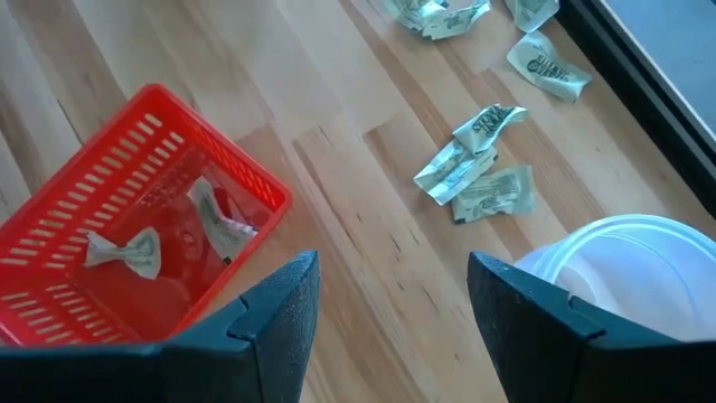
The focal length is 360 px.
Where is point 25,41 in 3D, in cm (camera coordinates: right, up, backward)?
(-26.3, 12.4, -27.9)

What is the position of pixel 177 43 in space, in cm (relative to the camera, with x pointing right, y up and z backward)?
(-14.7, 12.4, -28.2)

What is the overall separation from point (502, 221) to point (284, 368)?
0.724ft

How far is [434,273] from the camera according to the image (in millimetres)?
254

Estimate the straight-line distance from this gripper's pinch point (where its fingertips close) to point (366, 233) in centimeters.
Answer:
15.0

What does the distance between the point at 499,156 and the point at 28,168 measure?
34.4 centimetres

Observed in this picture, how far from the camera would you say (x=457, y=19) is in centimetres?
27.7

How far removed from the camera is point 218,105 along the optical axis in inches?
10.76

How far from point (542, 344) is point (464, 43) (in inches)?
10.52

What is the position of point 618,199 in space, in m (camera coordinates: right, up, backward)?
(0.185, 0.002, -0.265)

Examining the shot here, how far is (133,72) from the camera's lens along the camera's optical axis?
10.91 inches

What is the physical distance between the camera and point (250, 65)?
28.0 centimetres

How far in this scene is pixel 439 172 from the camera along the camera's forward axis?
26.2 centimetres

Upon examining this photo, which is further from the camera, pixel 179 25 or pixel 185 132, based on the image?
pixel 179 25

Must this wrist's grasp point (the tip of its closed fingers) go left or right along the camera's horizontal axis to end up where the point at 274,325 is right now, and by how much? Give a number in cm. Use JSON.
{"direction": "left", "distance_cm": 2.7}

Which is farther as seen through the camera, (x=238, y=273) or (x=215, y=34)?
(x=215, y=34)

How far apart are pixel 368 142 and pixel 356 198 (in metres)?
0.04

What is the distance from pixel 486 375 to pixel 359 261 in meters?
0.11

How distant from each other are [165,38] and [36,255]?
178 millimetres

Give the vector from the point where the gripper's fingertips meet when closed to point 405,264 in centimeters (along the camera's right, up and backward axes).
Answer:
(1.8, -2.5, -14.6)

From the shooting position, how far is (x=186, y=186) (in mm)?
258

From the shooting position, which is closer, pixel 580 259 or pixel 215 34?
pixel 580 259

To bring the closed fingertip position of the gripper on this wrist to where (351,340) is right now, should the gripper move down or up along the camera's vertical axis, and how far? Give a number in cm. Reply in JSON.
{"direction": "down", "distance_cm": 7.5}

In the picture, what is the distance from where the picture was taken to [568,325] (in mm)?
64

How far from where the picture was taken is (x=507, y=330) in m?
0.08
